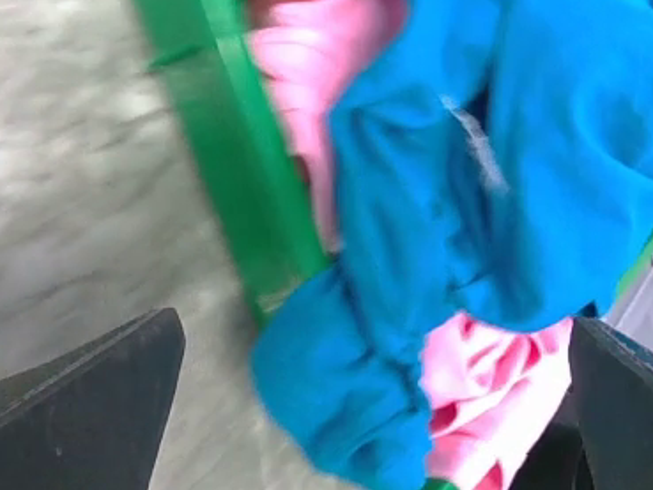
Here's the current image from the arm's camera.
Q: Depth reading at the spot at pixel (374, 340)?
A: 0.234 m.
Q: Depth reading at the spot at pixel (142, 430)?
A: 0.132 m.
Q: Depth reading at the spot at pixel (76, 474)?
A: 0.107 m.
